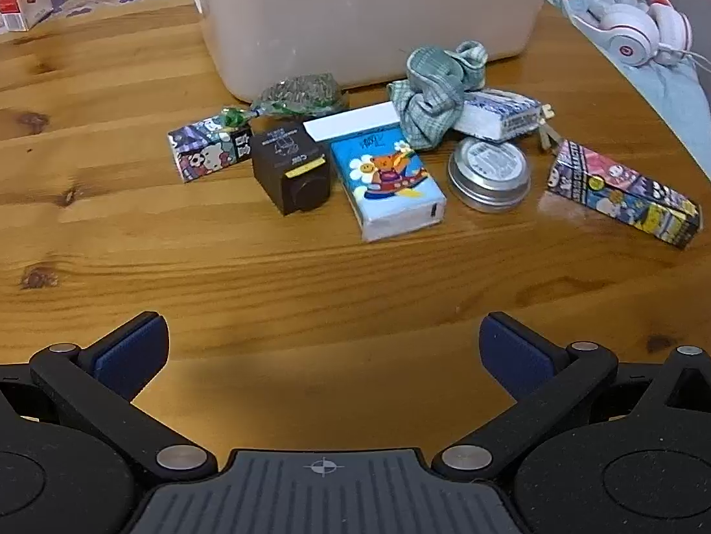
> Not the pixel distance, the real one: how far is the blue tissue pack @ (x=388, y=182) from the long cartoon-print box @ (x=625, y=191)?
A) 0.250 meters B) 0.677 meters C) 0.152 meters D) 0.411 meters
C) 0.152 meters
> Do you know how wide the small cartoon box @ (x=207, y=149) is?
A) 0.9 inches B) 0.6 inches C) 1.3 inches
C) 1.3 inches
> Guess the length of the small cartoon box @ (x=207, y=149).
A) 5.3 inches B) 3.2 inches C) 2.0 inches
C) 2.0 inches
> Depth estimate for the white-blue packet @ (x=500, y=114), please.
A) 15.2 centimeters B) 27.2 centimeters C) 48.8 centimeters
B) 27.2 centimeters
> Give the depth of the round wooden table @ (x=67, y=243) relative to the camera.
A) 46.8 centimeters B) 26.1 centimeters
B) 26.1 centimeters
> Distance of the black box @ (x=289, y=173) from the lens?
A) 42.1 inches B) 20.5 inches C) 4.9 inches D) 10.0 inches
D) 10.0 inches
